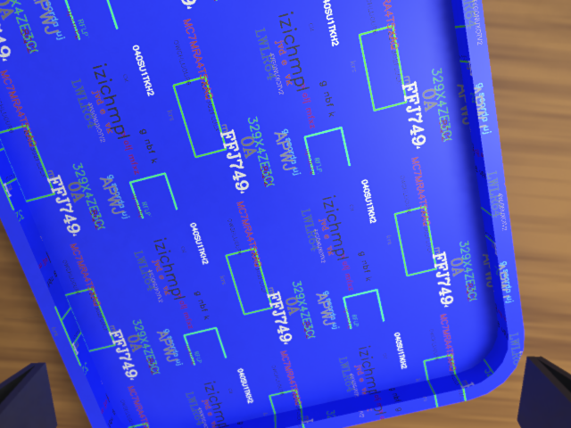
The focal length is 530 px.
In the camera picture, the jaws need to travel toward the tray seen at (245, 200) by going up.
The forward offset of the tray seen at (245, 200) from the gripper's fingertips along the tool axis is 0.101 m.
To bring the jaws onto the spot at pixel (364, 48) vertically in the wrist view, the gripper should travel 0.072 m up.
The remaining forward travel before the fingers are even with the spot at pixel (364, 48) is 0.103 m.
